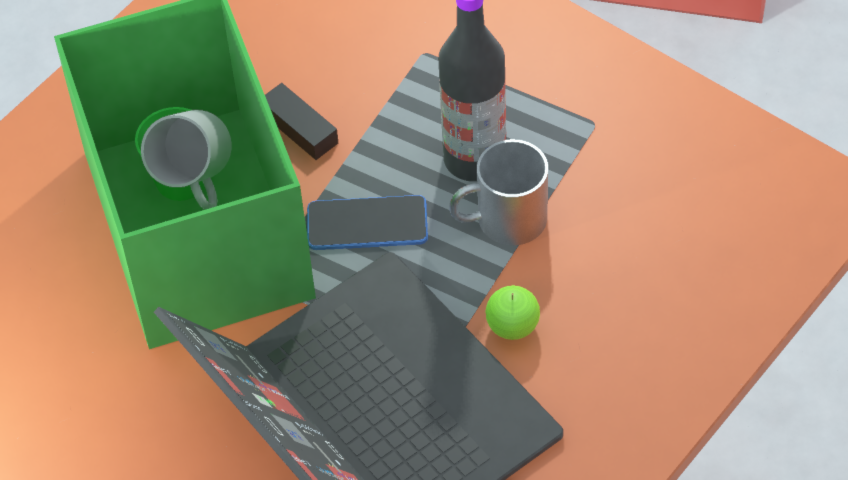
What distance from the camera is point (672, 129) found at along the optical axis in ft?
9.081

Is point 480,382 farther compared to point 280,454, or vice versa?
point 480,382

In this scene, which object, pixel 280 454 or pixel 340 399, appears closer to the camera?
pixel 280 454

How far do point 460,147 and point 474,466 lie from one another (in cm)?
40.1

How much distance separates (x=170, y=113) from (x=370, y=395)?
16.92 inches

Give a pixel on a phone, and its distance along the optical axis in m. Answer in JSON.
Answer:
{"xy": [367, 222], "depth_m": 2.694}

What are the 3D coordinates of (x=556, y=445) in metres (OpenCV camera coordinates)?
(0.146, 0.226, 2.524)

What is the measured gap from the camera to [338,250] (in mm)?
2683

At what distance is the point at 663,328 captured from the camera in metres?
2.606

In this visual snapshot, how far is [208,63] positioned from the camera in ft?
8.917

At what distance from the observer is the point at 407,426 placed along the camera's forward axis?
2528 mm

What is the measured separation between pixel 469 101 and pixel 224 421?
0.455 m

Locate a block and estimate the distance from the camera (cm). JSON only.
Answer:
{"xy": [301, 122], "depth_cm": 275.9}

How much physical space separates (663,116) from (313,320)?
20.05 inches

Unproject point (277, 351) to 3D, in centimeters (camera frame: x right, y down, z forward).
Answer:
(-16.6, 12.6, 259.1)

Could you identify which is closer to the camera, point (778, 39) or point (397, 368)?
point (397, 368)

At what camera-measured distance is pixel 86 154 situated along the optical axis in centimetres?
272.6

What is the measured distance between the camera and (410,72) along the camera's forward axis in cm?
283.2

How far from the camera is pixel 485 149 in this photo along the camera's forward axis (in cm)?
268.4
